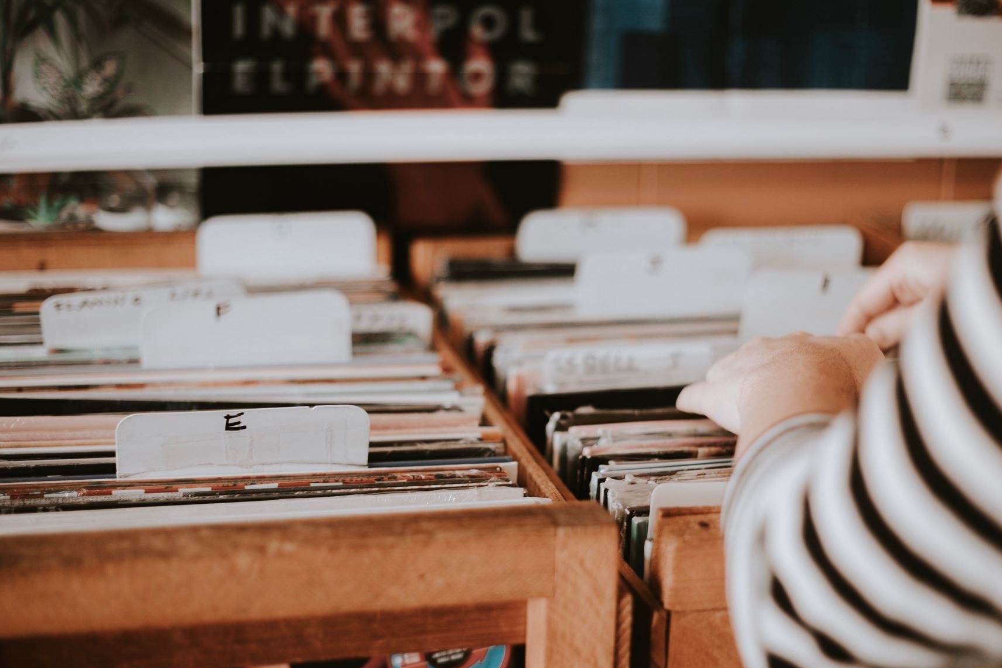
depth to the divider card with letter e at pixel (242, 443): 0.837 meters
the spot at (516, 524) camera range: 0.729 meters
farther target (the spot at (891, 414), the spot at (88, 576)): The spot at (88, 576)
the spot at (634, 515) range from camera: 0.853 meters
